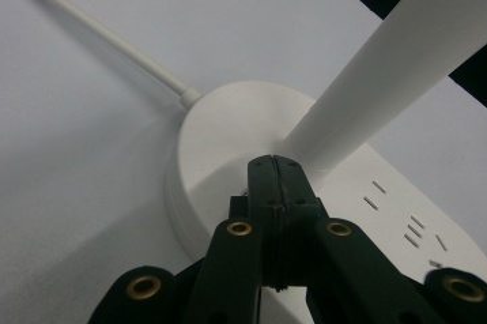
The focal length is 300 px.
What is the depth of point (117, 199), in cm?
12.4
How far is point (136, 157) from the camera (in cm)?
13.7
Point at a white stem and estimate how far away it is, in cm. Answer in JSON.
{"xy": [433, 31], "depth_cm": 6.7}
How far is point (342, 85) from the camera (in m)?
0.089
